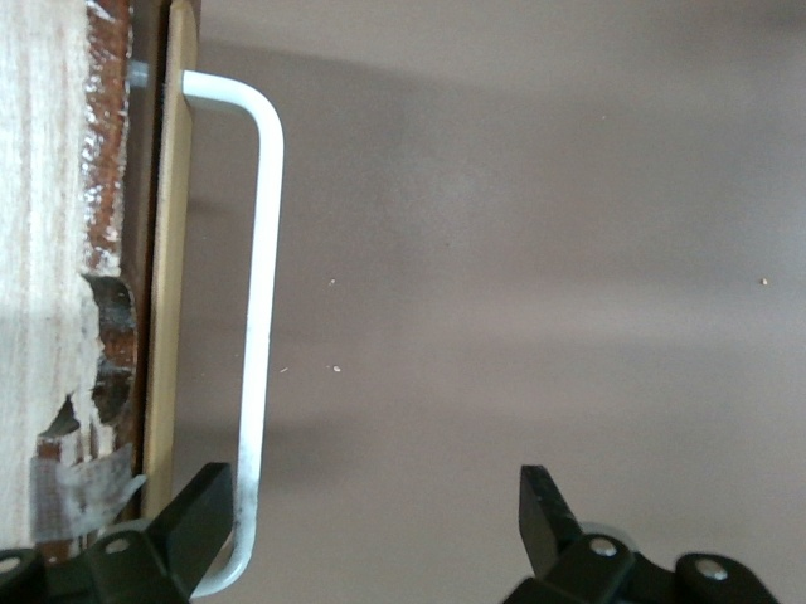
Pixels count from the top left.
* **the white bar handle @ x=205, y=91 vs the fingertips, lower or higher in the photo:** higher
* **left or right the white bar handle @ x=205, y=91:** left
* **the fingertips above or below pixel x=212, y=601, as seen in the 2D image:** above
